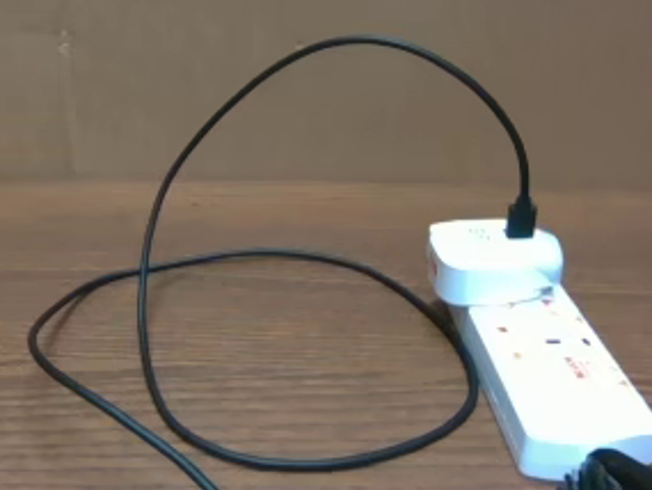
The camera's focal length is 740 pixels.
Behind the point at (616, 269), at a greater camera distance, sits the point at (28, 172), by 0.091 metres.
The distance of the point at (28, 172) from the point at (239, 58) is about 0.210 metres.
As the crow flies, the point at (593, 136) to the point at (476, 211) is 0.125 metres.
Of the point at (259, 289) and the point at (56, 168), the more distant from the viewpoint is the point at (56, 168).
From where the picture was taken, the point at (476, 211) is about 0.596 metres away.
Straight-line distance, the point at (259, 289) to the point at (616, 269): 0.238 metres.
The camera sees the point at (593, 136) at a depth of 0.636 metres.
